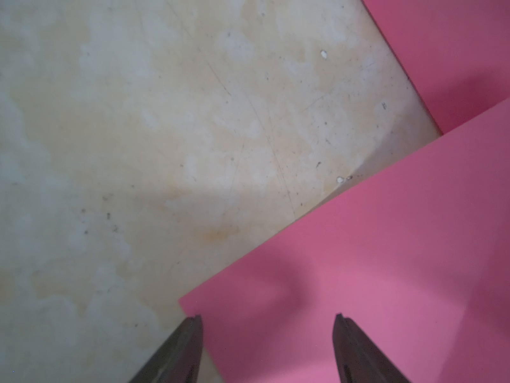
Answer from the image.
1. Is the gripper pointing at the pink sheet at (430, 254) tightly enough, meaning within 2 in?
No.
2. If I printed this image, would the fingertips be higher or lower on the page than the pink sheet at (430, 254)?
Lower.
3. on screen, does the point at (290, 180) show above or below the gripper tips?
Above.
